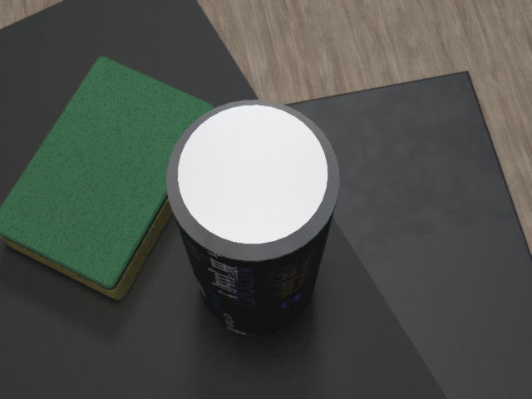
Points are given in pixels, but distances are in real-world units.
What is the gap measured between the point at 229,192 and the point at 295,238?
0.024m

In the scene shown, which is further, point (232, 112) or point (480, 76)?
point (480, 76)

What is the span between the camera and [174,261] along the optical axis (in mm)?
354

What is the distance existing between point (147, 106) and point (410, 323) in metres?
0.159

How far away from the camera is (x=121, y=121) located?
0.350 meters

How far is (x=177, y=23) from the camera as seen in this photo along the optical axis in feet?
1.310

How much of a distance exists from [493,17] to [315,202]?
46.24 inches

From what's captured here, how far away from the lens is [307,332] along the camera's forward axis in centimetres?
34.2

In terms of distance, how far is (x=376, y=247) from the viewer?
357mm

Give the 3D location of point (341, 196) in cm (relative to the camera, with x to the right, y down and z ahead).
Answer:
(3.7, -0.1, 36.6)

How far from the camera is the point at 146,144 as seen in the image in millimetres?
346

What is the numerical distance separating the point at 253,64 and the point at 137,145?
36.76 inches

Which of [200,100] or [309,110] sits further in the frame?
[309,110]

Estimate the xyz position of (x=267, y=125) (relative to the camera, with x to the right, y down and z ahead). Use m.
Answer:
(0.000, -0.023, 0.230)

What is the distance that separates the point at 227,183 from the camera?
224mm

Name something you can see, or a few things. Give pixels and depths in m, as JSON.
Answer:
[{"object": "can", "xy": [253, 210], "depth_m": 0.221}]

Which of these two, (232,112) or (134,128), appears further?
(134,128)

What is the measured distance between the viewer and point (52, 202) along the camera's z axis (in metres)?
0.336
